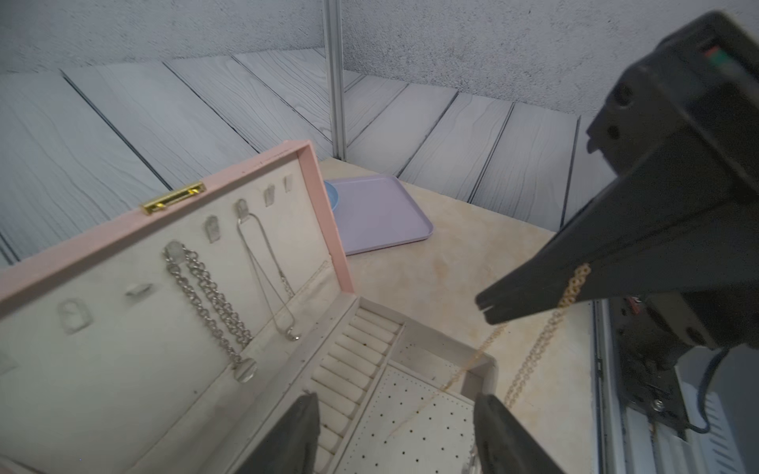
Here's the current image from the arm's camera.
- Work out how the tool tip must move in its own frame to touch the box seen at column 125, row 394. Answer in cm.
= 15.0 to the left, 4.8 down, 3.7 forward
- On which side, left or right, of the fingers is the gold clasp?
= left
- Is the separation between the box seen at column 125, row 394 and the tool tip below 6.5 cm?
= no
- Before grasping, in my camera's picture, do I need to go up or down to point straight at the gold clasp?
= up
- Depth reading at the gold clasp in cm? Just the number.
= 14.3
